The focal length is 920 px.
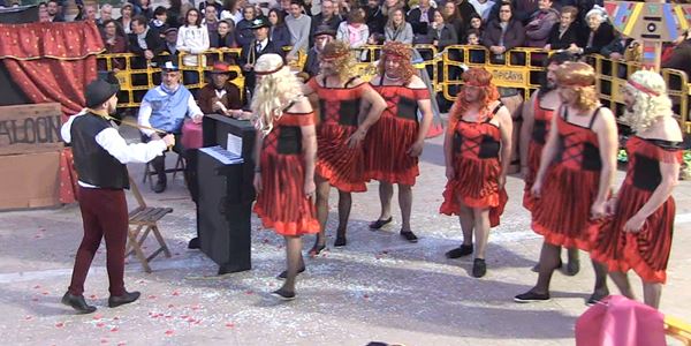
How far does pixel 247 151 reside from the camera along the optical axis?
7.01m

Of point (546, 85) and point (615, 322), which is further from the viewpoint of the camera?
point (546, 85)

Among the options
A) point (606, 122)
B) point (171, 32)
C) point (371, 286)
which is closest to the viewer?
point (606, 122)

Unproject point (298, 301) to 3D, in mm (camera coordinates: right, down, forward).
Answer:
(-337, 928, 6625)

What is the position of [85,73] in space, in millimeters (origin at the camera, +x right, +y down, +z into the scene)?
(-2653, -1018, 9367)

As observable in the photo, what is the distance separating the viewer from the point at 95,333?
20.0ft

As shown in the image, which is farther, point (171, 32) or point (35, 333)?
point (171, 32)

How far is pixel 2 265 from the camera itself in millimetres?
7547

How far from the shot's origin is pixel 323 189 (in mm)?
7578

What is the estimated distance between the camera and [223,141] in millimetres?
7484

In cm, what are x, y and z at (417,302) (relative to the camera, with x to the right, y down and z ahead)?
(52, 93, 657)

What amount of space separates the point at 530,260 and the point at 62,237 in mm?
4162

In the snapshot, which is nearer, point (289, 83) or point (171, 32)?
point (289, 83)

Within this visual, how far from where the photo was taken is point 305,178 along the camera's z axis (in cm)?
658

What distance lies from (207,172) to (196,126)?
6.98ft

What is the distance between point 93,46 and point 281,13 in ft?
16.2

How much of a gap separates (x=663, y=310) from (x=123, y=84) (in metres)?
9.32

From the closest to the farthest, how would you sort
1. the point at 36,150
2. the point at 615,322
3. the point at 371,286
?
the point at 615,322 < the point at 371,286 < the point at 36,150

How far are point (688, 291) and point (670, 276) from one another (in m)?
0.33

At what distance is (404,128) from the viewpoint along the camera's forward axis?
25.7 feet

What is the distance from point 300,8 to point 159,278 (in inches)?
289

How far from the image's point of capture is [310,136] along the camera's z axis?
21.4ft

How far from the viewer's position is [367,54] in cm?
1345
